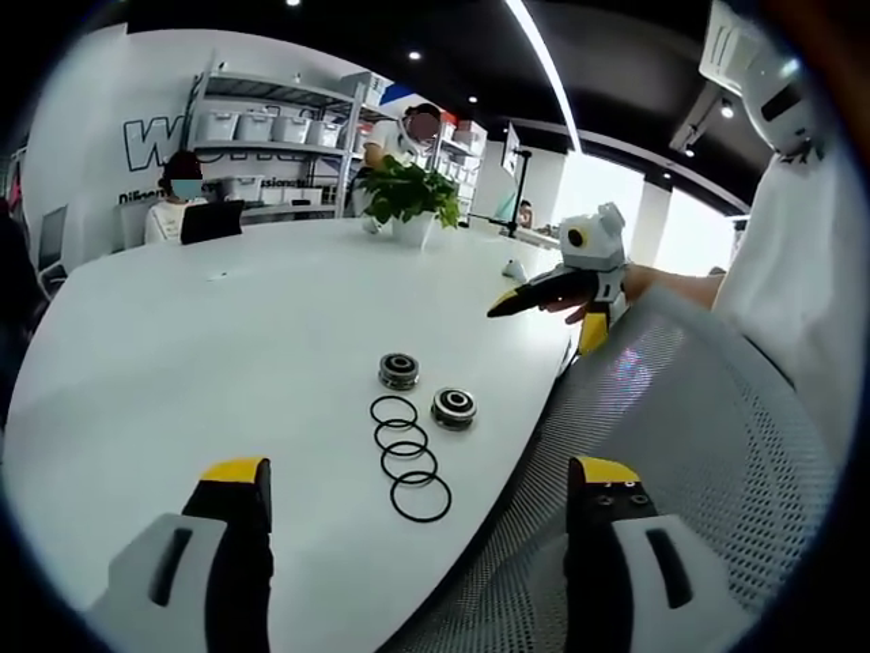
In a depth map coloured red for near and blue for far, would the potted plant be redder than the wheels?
No
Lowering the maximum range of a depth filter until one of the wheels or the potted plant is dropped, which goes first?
The potted plant
